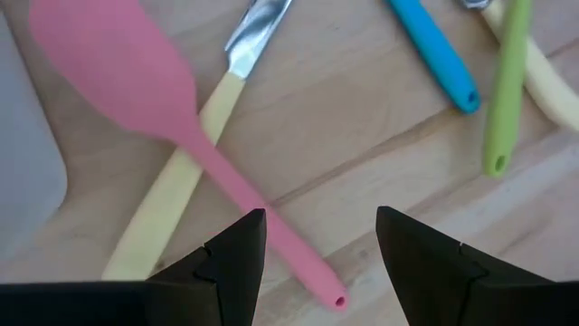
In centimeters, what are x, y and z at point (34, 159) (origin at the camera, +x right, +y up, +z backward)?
(-10.7, 0.3, -12.1)

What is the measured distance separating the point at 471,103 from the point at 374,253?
0.369 ft

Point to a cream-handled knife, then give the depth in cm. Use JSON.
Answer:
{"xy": [174, 186], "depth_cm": 14.2}

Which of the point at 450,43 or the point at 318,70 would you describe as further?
the point at 450,43

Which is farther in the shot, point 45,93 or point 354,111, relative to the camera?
point 354,111

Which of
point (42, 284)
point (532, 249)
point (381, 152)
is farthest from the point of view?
point (532, 249)

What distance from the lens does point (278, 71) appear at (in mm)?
152

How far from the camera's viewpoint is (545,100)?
0.651 ft

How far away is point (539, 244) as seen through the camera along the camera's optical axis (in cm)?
24.2

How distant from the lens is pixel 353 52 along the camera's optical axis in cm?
16.3

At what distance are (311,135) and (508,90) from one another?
0.407 feet

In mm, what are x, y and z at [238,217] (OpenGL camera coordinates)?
(-29, -28, -159)

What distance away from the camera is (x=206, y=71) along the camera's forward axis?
0.141m

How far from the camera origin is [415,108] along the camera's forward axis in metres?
0.182

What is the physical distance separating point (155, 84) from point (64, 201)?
0.227ft

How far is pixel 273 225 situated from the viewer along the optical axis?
162mm

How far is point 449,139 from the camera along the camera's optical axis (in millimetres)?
194

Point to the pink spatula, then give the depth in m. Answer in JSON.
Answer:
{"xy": [136, 100], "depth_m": 0.121}

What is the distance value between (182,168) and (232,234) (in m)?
0.072
